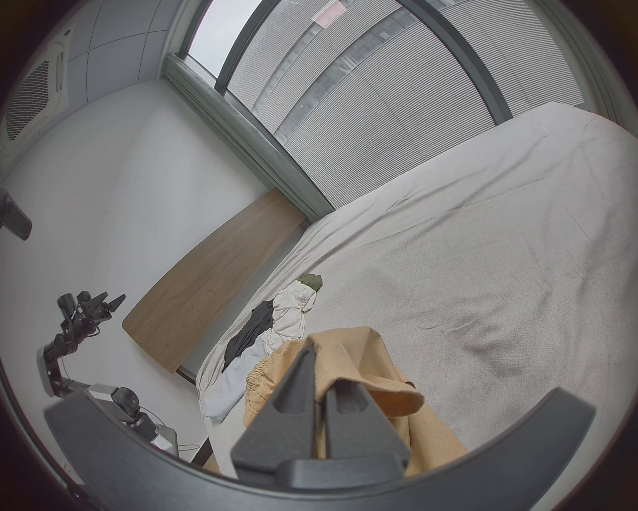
Quick one: depth of the spot at pixel x=249, y=142?
around 1.183 m
Of the spot at pixel x=397, y=328 and the spot at pixel x=195, y=312, which one is farther from the camera?
the spot at pixel x=195, y=312
Which lies at the greater depth: the spot at pixel x=422, y=336 or the spot at pixel x=167, y=191?
the spot at pixel x=167, y=191
Tell me the distance from the viewpoint to the spot at pixel x=166, y=202.
around 0.915 m
How far away from the viewer does the spot at pixel x=388, y=113 sit?
around 0.836 m
Can you measure the spot at pixel x=167, y=191 to the spot at pixel x=397, y=328?
around 1.487 m
Roughly how far is the spot at pixel x=249, y=142 from the spot at pixel x=388, y=113 in the actual scene?
around 1.056 m
